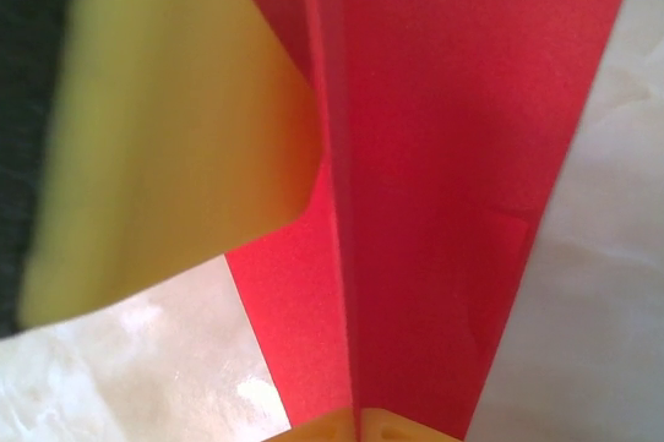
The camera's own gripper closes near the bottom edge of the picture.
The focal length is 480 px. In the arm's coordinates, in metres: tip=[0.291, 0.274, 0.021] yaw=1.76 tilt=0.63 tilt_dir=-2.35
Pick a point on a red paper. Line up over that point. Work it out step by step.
Red paper: pixel (469, 49)
Where the gripper would land: (383, 416)
Error right in the picture ≈ 0.022 m
Error up in the picture ≈ 0.075 m
Picture right, in the arm's axes = (cos(yaw), sin(yaw)) = (cos(1.76), sin(1.76)) = (-0.188, 0.982)
Picture up, in the arm's axes = (-sin(yaw), cos(yaw)) = (-0.982, -0.188)
Move = error right × picture right + error up × picture up = 0.022 × (-0.188, 0.982) + 0.075 × (-0.982, -0.188) = (-0.078, 0.008) m
Target = tip + move = (0.291, 0.274) + (-0.078, 0.008) = (0.213, 0.282) m
Length of the move = √((-0.078)² + 0.008²) = 0.078 m
Lined up before the move (within 0.02 m)? 0.078 ≥ 0.02, so no
